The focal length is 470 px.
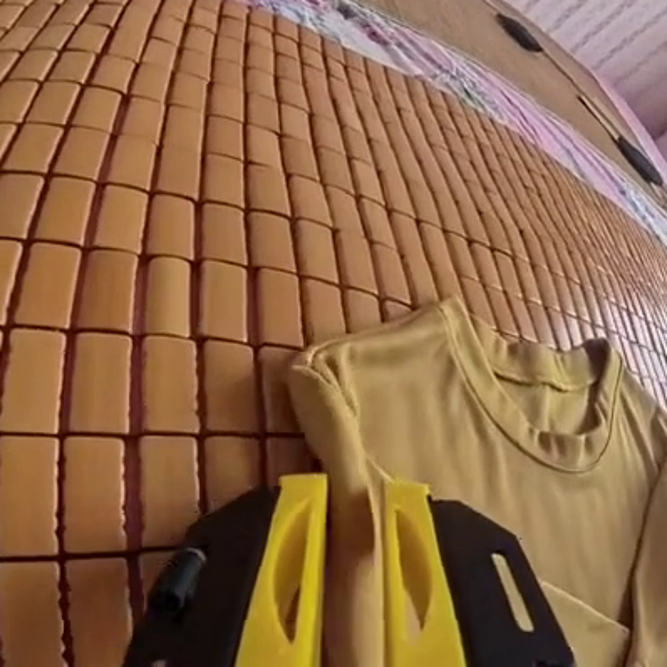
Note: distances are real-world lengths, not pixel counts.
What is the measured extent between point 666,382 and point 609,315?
112 millimetres

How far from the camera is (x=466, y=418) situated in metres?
0.235

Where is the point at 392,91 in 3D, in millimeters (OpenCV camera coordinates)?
(50, -225, 418)

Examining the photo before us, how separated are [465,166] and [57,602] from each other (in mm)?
414

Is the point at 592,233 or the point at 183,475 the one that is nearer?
the point at 183,475

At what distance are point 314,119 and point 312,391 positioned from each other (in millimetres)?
218

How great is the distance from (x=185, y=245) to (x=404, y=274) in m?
0.123

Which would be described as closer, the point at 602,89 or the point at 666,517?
the point at 666,517

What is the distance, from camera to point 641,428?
0.341 metres

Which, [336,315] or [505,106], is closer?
[336,315]

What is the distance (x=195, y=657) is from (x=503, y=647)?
0.052 m

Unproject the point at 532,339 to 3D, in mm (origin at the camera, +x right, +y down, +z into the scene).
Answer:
(136, -1, 313)

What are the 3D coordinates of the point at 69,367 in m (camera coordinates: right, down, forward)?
(-0.092, 0.007, 0.153)

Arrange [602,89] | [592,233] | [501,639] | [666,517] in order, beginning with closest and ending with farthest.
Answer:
[501,639] < [666,517] < [592,233] < [602,89]

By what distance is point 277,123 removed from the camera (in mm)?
292

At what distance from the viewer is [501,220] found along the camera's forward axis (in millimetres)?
379

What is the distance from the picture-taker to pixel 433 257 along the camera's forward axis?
0.297 m

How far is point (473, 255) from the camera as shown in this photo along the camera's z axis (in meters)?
0.329

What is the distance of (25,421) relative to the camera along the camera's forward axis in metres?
0.136

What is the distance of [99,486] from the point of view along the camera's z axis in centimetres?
13.7

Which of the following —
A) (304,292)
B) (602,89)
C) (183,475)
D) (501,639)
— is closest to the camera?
(501,639)

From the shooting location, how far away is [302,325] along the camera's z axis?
0.211 m

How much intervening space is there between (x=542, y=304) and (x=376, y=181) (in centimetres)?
15.6
